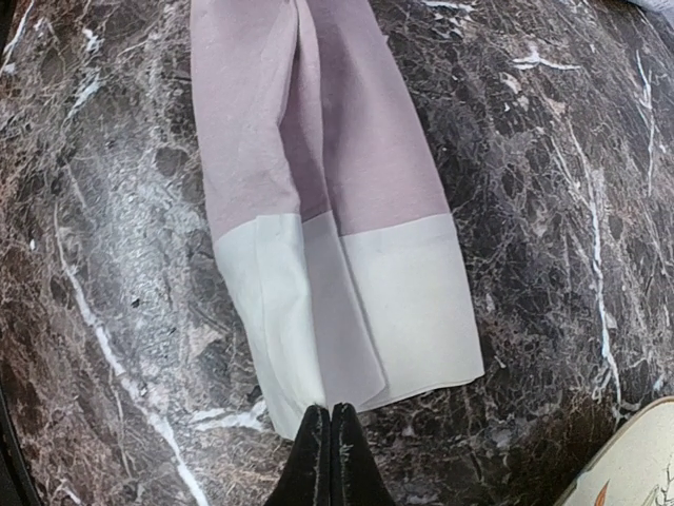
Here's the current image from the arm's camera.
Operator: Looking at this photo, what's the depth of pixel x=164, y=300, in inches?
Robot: 5.8 inches
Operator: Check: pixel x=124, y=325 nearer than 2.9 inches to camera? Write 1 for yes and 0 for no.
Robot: 0
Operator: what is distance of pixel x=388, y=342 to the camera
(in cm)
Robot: 14.8 centimetres
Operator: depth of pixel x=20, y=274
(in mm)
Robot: 141 millimetres
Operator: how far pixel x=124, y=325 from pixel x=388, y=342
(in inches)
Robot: 4.6 inches
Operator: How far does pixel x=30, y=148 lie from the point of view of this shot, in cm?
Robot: 15.4 centimetres
